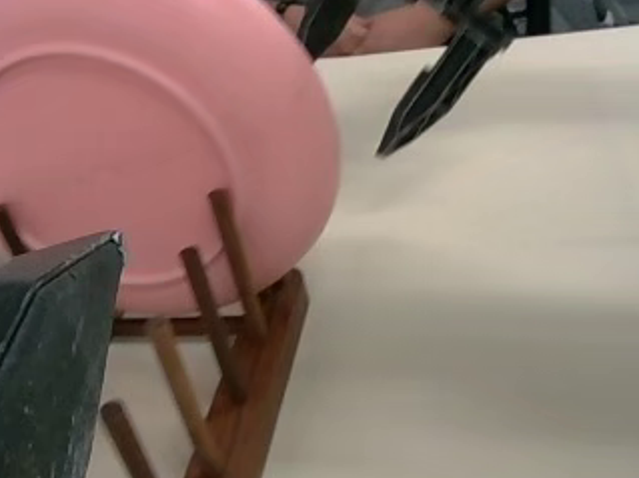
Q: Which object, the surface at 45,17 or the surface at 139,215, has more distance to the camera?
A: The surface at 139,215
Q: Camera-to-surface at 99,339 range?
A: ~94 millimetres
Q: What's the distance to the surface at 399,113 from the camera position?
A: ~382 millimetres
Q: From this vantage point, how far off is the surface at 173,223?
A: ~340 millimetres
